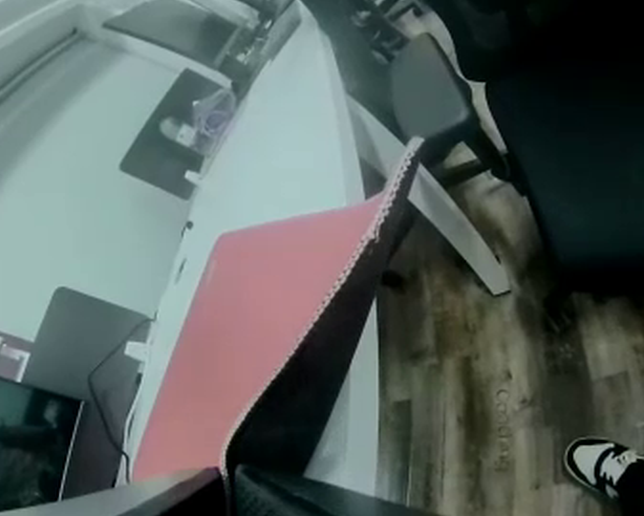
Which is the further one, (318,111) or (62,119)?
(62,119)

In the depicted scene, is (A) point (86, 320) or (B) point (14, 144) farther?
(B) point (14, 144)

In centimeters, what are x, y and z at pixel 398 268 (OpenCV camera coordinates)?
(30.0, 3.6, 119.1)

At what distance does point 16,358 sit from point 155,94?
155.8 cm

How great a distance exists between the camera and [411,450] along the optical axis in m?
0.786

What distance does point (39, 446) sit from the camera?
0.245 m

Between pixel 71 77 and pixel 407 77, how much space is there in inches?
68.92

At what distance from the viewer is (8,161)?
73.0 cm

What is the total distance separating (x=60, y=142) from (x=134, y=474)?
1.343 metres

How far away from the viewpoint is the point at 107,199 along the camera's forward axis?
95.0 centimetres

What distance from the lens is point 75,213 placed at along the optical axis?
0.835 metres

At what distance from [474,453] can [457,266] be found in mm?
581

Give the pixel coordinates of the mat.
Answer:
(251, 320)

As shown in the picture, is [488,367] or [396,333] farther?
[396,333]

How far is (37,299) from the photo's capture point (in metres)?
0.618

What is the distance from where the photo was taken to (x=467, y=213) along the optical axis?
1.079 m

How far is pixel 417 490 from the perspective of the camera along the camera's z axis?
2.301 feet

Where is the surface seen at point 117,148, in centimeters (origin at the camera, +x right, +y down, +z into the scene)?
(-86.6, -54.8, 109.7)
